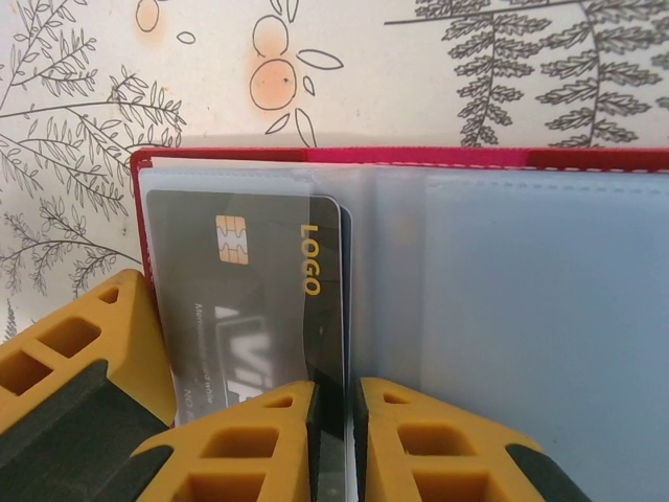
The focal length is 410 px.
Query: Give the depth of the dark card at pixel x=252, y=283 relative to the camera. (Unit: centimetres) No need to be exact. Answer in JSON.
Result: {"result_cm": 10}
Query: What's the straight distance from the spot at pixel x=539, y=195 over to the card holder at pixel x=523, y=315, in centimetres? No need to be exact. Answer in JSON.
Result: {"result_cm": 2}
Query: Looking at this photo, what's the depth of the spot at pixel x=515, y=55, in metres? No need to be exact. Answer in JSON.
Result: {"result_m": 0.07}
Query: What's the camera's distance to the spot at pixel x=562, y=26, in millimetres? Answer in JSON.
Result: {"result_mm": 66}
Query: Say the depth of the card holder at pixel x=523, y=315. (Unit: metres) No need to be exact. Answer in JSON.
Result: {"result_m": 0.07}
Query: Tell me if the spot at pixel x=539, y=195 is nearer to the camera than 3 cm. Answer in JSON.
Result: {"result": false}
